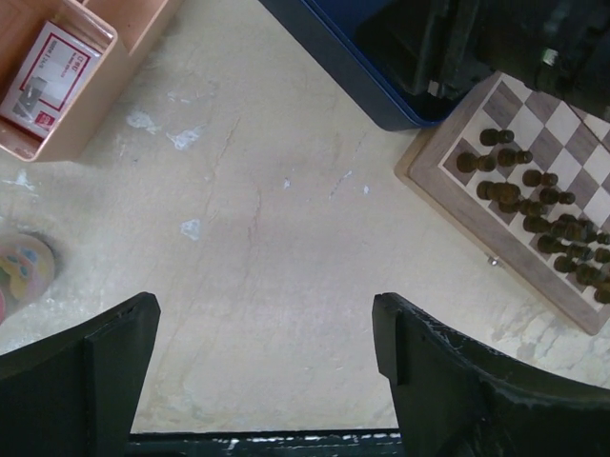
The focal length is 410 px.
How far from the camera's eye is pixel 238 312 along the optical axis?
1.136 feet

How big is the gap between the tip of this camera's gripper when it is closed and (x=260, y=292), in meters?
0.204

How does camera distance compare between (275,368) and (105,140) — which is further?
(275,368)

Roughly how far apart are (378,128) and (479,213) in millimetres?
119

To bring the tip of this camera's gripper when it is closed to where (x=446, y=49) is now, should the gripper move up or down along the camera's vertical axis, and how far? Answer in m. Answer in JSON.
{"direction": "up", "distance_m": 0.129}

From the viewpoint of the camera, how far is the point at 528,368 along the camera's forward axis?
0.272 feet

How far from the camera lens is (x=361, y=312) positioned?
14.94 inches

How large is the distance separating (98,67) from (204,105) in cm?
10.6

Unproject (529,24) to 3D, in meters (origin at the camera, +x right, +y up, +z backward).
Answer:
(0.110, 0.100, -0.203)

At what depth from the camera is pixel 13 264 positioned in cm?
23.7

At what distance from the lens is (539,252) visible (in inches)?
15.56

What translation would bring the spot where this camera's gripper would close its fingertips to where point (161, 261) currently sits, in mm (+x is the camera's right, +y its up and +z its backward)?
(-101, 0, -174)

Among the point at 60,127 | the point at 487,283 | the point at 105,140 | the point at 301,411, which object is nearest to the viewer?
the point at 60,127

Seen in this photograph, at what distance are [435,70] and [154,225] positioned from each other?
22.7 centimetres

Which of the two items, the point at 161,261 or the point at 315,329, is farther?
the point at 315,329

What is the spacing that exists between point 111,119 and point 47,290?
138 millimetres

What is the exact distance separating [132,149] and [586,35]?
11.12 inches

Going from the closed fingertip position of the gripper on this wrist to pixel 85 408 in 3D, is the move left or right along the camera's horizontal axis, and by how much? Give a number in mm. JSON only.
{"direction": "left", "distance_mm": 38}

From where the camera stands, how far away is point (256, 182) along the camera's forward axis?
1.092ft

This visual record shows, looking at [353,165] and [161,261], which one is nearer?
[161,261]

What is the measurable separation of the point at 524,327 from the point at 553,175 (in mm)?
174

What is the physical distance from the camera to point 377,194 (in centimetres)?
36.5

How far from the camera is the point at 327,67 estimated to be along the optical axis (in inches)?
12.75

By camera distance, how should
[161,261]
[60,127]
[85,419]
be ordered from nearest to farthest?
[85,419] → [60,127] → [161,261]

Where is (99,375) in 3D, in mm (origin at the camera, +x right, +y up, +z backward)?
(-50, -36, -98)

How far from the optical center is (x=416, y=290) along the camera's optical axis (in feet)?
1.287

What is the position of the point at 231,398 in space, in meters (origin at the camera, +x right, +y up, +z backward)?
(-0.065, -0.150, -0.356)
